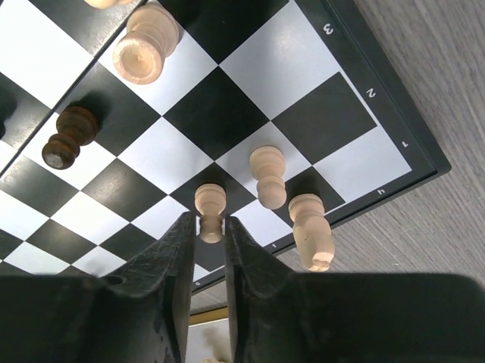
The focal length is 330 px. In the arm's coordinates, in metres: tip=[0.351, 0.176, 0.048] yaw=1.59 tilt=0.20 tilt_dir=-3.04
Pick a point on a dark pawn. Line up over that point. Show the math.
Dark pawn: at (77, 124)
Spot straight below the gripper: (208, 219)
Error right in the picture ≈ -0.052 m
Error up in the picture ≈ 0.043 m
Picture right, in the arm's axes = (cos(yaw), sin(yaw)) = (cos(1.59), sin(1.59)) = (-0.019, 1.000)
Picture up, in the arm's axes = (-sin(yaw), cos(yaw)) = (-1.000, -0.019)
Move = error right × picture right + error up × picture up = -0.052 × (-0.019, 1.000) + 0.043 × (-1.000, -0.019) = (-0.042, -0.053) m
Target = tip + move = (0.351, 0.176) + (-0.042, -0.053) = (0.309, 0.123) m
Distance to move = √((-0.042)² + (-0.053)²) = 0.068 m
Lined up already (within 0.02 m)? 0.068 ≥ 0.02, so no
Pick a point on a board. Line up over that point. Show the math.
Board: at (278, 79)
Spot straight below the gripper: (208, 219)
Error right in the picture ≈ 0.026 m
Error up in the picture ≈ 0.060 m
Picture right, in the arm's axes = (cos(yaw), sin(yaw)) = (cos(1.59), sin(1.59)) = (-0.019, 1.000)
Picture up, in the arm's axes = (-sin(yaw), cos(yaw)) = (-1.000, -0.019)
Move = error right × picture right + error up × picture up = 0.026 × (-0.019, 1.000) + 0.060 × (-1.000, -0.019) = (-0.060, 0.025) m
Target = tip + move = (0.351, 0.176) + (-0.060, 0.025) = (0.291, 0.201) m
Distance to move = √((-0.060)² + 0.025²) = 0.065 m
Lined up already (within 0.02 m)? 0.065 ≥ 0.02, so no
